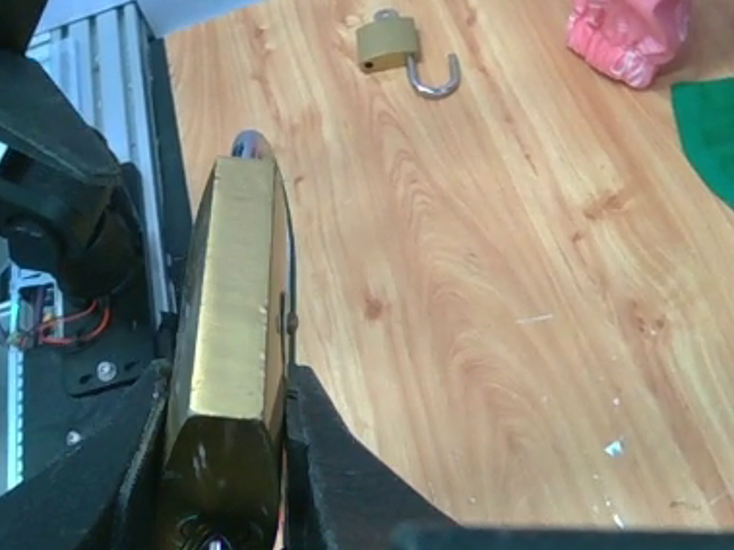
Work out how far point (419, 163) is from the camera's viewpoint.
The camera is 62.4 cm from point (419, 163).
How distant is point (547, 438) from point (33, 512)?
That's roughly 45.4 cm.
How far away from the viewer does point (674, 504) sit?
The depth is 47.4 cm.
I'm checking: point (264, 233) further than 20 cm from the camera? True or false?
False
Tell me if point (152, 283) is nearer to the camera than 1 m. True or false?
True
